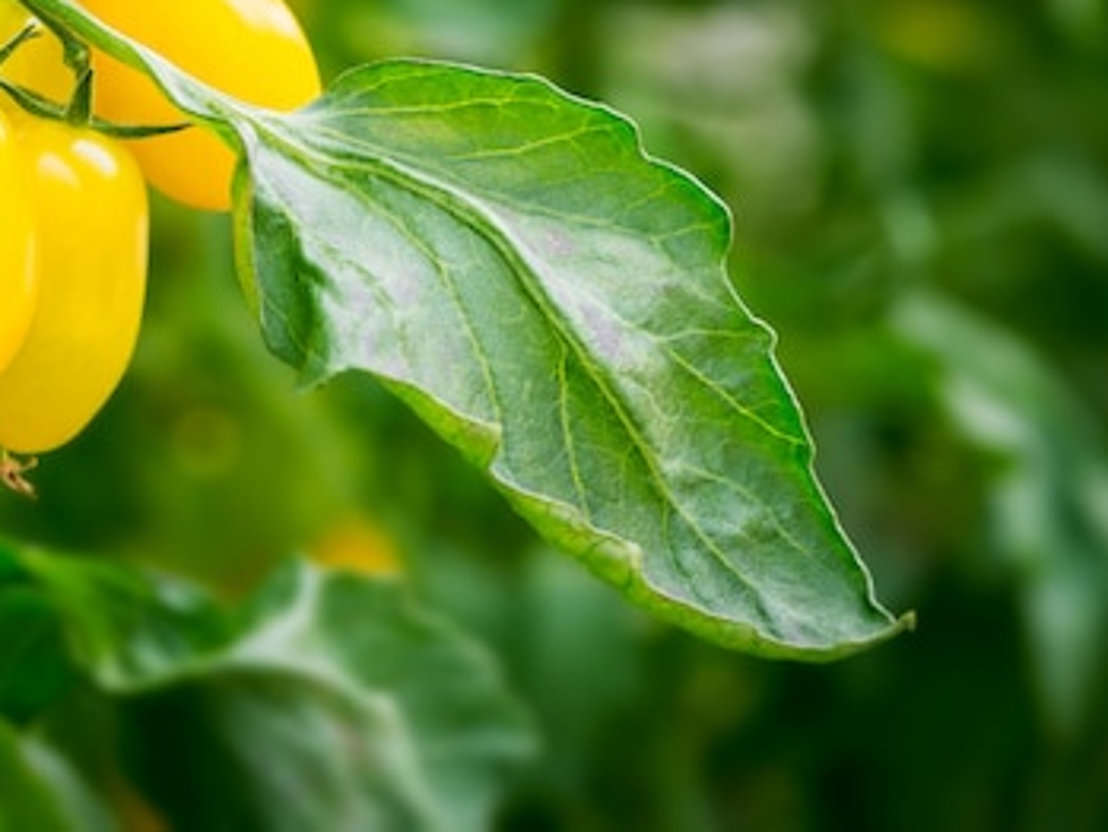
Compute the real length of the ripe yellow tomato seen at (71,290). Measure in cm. About 3.7 centimeters
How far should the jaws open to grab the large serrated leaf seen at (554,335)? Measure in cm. About 4.0 centimeters
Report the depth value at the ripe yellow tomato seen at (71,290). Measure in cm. About 38.7 centimeters
